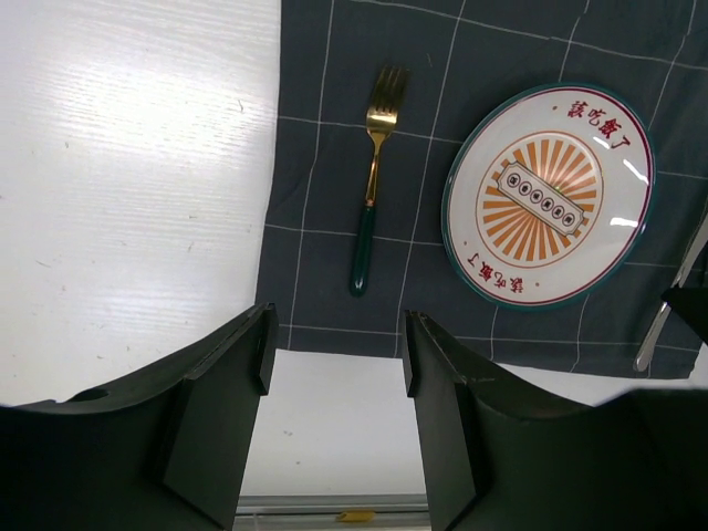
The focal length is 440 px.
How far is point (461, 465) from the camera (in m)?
0.075
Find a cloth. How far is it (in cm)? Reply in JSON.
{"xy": [470, 54], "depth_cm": 33.6}
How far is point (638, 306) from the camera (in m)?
0.448
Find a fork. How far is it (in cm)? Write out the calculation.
Position in the image: (387, 96)
Endpoints: (349, 287), (392, 67)
Size in the image = √((392 - 349)² + (287 - 67)²) = 224 px
Actual size ≈ 18.2 cm
Distance = focal length × actual size / size in the image = 440 × 18.2 / 224 = 35.8 cm
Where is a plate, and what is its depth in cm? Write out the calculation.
Position in the image: (547, 198)
Endpoints: (475, 289), (621, 101)
Size in the image = √((621 - 475)² + (289 - 101)²) = 238 px
Actual size ≈ 19.6 cm
Distance = focal length × actual size / size in the image = 440 × 19.6 / 238 = 36.2 cm
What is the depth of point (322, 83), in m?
0.326
